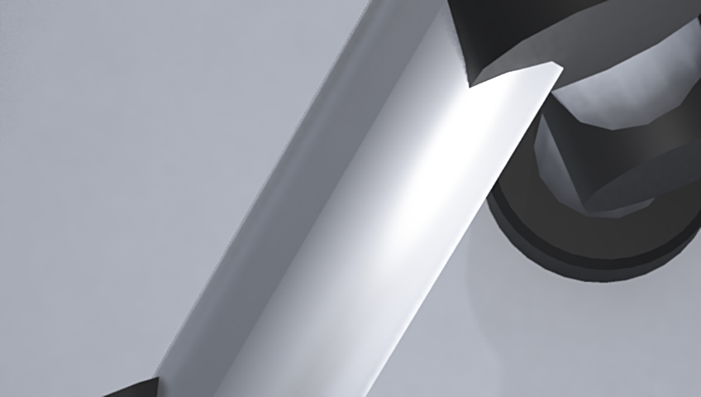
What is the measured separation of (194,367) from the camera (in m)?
0.82

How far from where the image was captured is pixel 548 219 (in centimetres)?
115.2

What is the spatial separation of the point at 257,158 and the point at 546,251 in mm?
140

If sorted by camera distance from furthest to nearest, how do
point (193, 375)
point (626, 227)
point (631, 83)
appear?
point (626, 227) > point (631, 83) > point (193, 375)

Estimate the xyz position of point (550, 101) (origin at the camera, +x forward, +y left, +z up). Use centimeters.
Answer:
(102.0, -7.7, 3.7)

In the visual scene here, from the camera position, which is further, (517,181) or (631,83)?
(517,181)

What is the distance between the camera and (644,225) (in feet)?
3.78

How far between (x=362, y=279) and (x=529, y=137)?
0.37 m

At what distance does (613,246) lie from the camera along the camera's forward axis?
1.15 meters

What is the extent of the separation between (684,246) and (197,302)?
1.257 feet

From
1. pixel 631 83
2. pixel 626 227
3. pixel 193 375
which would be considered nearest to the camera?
pixel 193 375

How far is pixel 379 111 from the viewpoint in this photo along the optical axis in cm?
79.2

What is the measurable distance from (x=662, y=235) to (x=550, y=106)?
0.492 feet

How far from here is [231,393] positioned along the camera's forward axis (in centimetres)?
81.7

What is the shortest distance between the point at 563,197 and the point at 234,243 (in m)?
0.34

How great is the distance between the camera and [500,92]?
0.79m

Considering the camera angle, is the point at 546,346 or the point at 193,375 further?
the point at 546,346

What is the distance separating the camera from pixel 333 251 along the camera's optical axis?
802 millimetres

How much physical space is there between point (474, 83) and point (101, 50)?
0.45 metres

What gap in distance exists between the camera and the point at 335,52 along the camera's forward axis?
120.7cm

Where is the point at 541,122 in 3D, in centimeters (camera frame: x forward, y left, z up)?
(111.4, -8.1, 3.2)

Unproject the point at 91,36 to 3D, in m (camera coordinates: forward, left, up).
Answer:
(1.209, 0.118, 0.074)

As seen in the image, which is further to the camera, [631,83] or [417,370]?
[417,370]
